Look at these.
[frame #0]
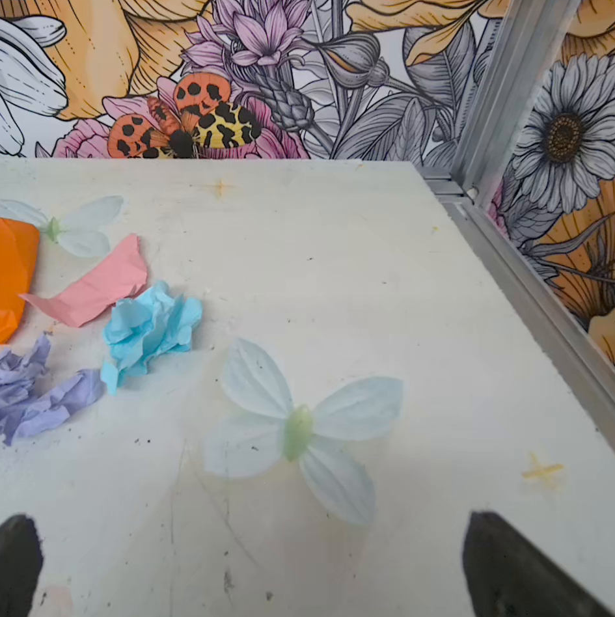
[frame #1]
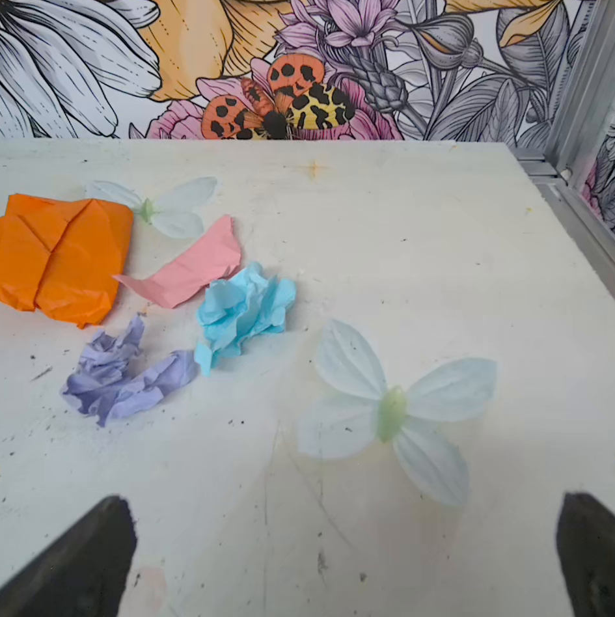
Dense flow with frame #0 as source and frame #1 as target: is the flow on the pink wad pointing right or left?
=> Right.
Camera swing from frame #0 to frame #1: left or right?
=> Left.
